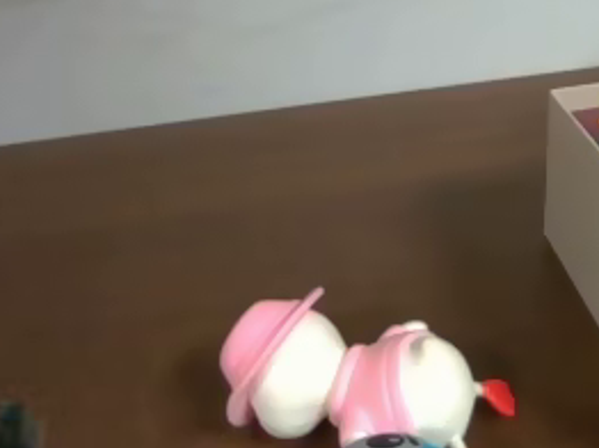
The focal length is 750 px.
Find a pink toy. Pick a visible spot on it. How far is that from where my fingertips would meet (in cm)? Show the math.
Where the fingertips would meet: pixel (396, 438), depth ~ 9.5 cm
Pink toy: pixel (392, 387), depth ~ 28.4 cm
Forward = object depth - fingertip depth = 28.4 - 9.5 = 18.9 cm
Right of the fingertips ~ -0.4 cm
Down from the fingertips ~ 4.7 cm
Distance = sqrt(forward**2 + right**2 + down**2) = sqrt(18.9**2 + (-0.4)**2 + 4.7**2) = 19.5 cm
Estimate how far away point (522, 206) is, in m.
0.471
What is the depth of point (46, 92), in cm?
59.0
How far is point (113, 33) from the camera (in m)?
0.578
